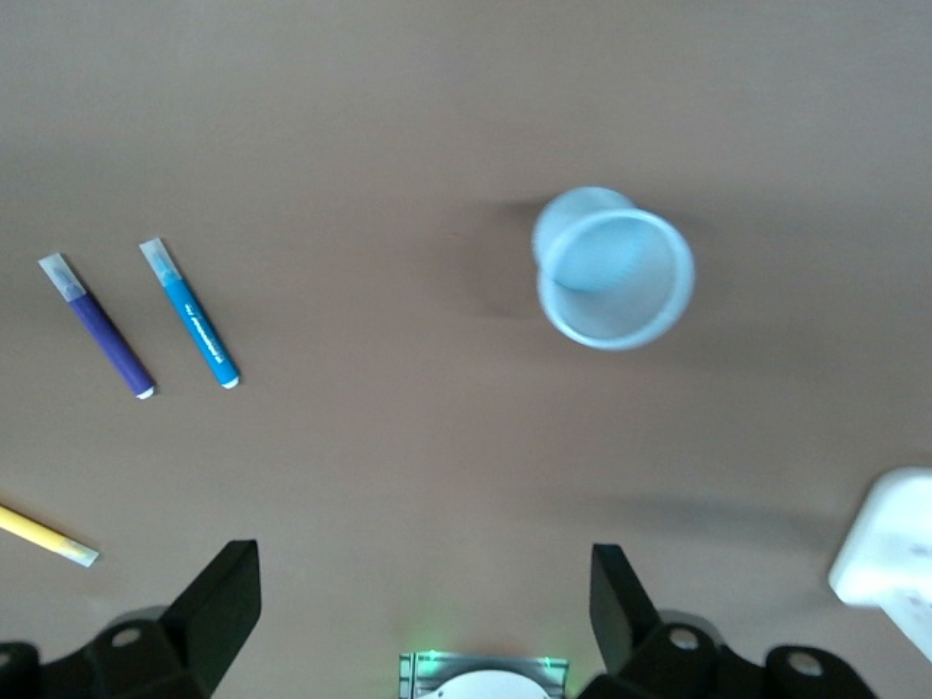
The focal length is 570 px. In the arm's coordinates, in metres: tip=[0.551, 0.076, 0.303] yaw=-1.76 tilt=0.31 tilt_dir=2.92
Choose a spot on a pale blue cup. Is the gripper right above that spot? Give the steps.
Pale blue cup: pixel (616, 275)
Going straight down, the gripper lands at: (454, 267)
Offset right in the image ~ 0.126 m
Offset up in the image ~ -0.006 m
Image right, in the arm's axes = (cos(yaw), sin(yaw)) = (cos(-1.76), sin(-1.76)) = (-0.188, -0.982)
Image up, in the arm's axes = (-sin(yaw), cos(yaw)) = (0.982, -0.188)
Move = offset right * image right + offset up * image up = 0.126 * (-0.188, -0.982) + (-0.006) * (0.982, -0.188) = (-0.030, -0.123) m
Goal = tip + move = (0.551, 0.076) + (-0.030, -0.123) = (0.521, -0.047) m
Distance to move = sqrt((-0.030)**2 + (-0.123)**2) = 0.127 m
Lined up (within 0.02 m)? 0.127 >= 0.02, so no
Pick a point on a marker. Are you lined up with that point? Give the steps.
Marker: pixel (85, 306)
Going straight down, the gripper lands at: (454, 267)
Offset right in the image ~ -0.295 m
Offset up in the image ~ -0.025 m
Image right, in the arm's axes = (cos(yaw), sin(yaw)) = (cos(-1.76), sin(-1.76)) = (-0.188, -0.982)
Image up, in the arm's axes = (-sin(yaw), cos(yaw)) = (0.982, -0.188)
Move = offset right * image right + offset up * image up = -0.295 * (-0.188, -0.982) + (-0.025) * (0.982, -0.188) = (0.031, 0.294) m
Goal = tip + move = (0.551, 0.076) + (0.031, 0.294) = (0.582, 0.370) m
Distance to move = sqrt(0.031**2 + 0.294**2) = 0.296 m
Lined up (within 0.02 m)? 0.296 >= 0.02, so no
